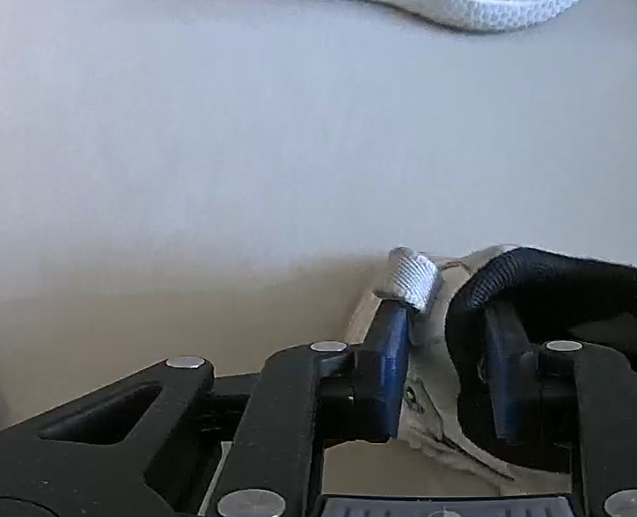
Find the distance between the spot at pixel (x=520, y=26) and the spot at pixel (x=51, y=29). The real-world distance between the spot at pixel (x=520, y=26) and the spot at pixel (x=51, y=29) is approximately 7.7 inches.
From this vantage point, how far off is the spot at pixel (x=423, y=229)? The spot at pixel (x=423, y=229) sits 9.6 inches from the camera.
In this picture, how far from the camera is the spot at pixel (x=520, y=26)? The camera sees the spot at pixel (x=520, y=26) at a depth of 10.1 inches.
What's the camera's distance to the spot at pixel (x=51, y=29)? In camera coordinates, the spot at pixel (x=51, y=29) has a depth of 9.5 inches.
